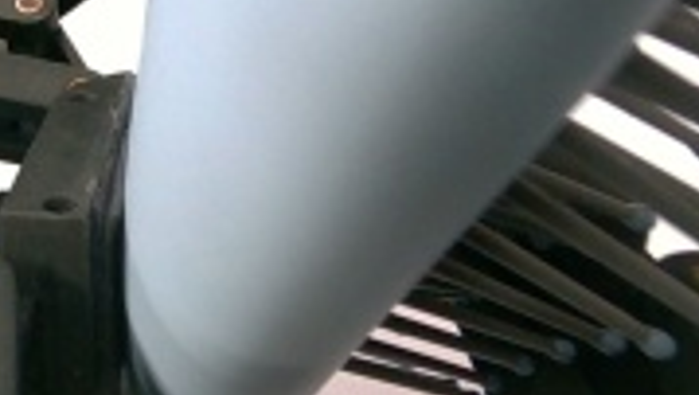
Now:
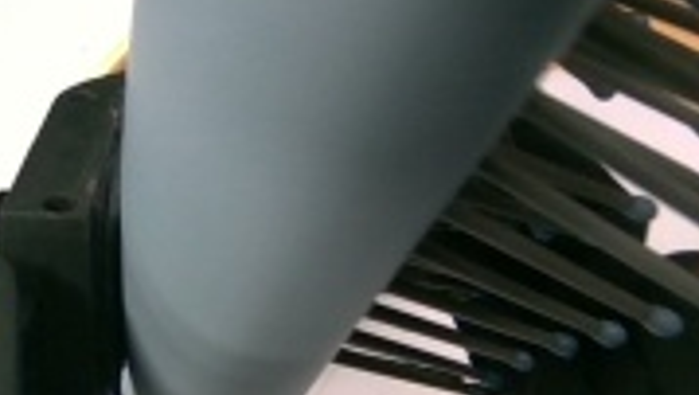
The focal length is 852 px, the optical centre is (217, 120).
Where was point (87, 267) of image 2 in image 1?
on the gripper
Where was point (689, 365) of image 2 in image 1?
on the gripper
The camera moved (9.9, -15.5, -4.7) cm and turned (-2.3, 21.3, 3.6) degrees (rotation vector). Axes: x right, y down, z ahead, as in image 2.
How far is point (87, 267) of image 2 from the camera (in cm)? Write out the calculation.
Match in image 1: it moves with the camera, so can't triangulate
Depth by eye ≈ 7.7 cm
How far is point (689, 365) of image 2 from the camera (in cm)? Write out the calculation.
Match in image 1: it moves with the camera, so can't triangulate
Depth by eye ≈ 6.4 cm
